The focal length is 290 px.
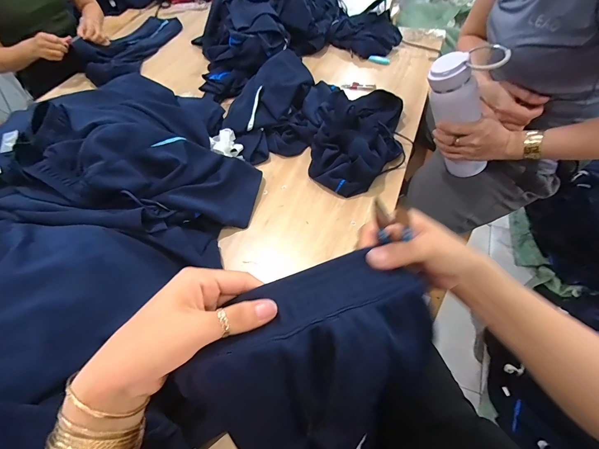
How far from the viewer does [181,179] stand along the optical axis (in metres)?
0.58

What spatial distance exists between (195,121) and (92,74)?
2.011 feet

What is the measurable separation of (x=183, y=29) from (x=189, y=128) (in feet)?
2.81

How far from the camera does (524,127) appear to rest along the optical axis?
22.51 inches

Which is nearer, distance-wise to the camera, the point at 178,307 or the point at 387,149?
the point at 178,307

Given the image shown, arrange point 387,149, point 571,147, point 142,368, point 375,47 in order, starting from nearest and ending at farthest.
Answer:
1. point 142,368
2. point 571,147
3. point 387,149
4. point 375,47

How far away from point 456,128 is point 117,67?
1.08 m

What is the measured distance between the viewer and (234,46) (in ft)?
2.92

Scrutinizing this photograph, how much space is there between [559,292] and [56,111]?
1.73 meters

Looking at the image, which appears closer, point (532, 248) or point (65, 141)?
point (65, 141)

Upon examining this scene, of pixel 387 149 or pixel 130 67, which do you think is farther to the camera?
pixel 130 67

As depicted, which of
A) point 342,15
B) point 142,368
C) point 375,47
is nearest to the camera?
point 142,368

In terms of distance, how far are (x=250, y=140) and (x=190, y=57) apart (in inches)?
24.46

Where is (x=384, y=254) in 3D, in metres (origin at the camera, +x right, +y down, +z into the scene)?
(0.070, 0.024, 0.243)

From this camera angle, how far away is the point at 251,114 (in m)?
0.76

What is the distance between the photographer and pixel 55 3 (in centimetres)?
103.2

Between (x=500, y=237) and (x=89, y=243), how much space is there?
1.62m

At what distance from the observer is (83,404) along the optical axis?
0.577 feet

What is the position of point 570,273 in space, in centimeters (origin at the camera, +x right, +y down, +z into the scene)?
(114.9, 20.9, 125.2)

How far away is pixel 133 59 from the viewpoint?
103.9 cm

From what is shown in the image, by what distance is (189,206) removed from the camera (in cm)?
56.7

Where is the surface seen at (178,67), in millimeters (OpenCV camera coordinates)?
(-446, -581, 1088)

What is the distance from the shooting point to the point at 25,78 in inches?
44.63
